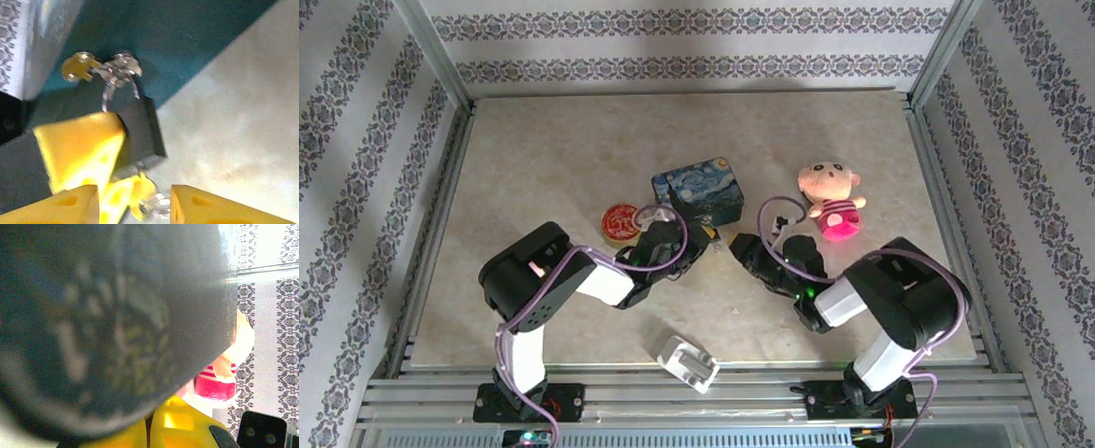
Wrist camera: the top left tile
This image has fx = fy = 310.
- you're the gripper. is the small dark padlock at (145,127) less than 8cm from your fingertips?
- Yes.
